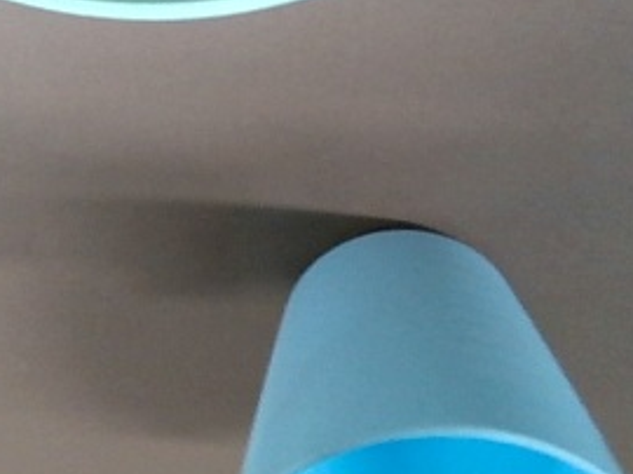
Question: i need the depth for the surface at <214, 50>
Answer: 201 millimetres.

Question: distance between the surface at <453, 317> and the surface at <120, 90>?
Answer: 90 millimetres.

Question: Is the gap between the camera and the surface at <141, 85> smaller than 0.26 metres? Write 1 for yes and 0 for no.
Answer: 1

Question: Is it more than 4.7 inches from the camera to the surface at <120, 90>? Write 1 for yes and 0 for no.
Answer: 1

